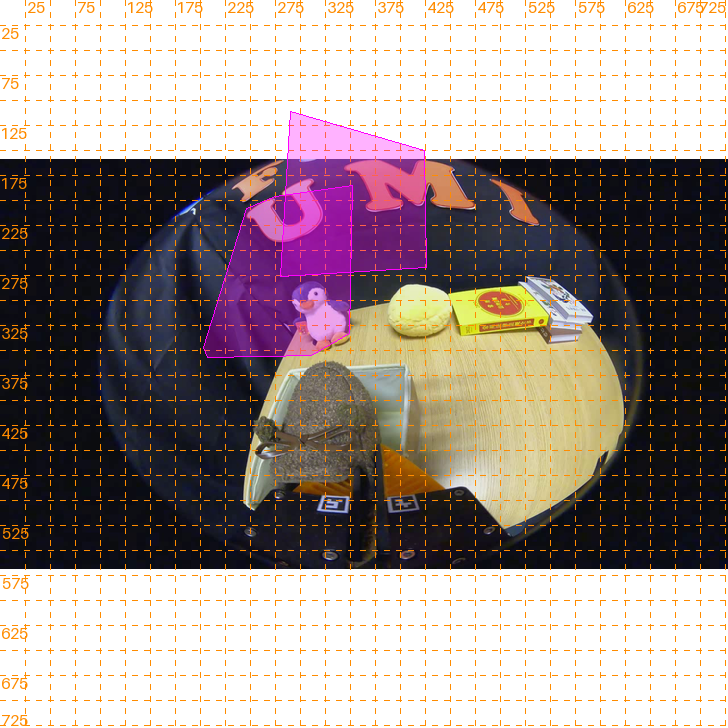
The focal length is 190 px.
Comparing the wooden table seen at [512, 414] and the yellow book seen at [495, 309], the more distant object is the yellow book.
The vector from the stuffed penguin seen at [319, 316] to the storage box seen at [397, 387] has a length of 36.5cm.
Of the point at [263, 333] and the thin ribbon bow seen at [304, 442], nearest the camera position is the thin ribbon bow seen at [304, 442].
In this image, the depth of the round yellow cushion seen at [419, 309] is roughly 40.6cm.
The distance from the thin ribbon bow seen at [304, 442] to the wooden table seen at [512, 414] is 37.2cm.
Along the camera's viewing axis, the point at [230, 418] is 67.5cm out.
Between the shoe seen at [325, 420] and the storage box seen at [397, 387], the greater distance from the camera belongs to the storage box.
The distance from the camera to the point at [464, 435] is 29.8cm.
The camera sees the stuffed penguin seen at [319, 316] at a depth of 50.2cm.
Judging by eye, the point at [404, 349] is 47.7cm from the camera.
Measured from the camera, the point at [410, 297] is 41.6cm away.
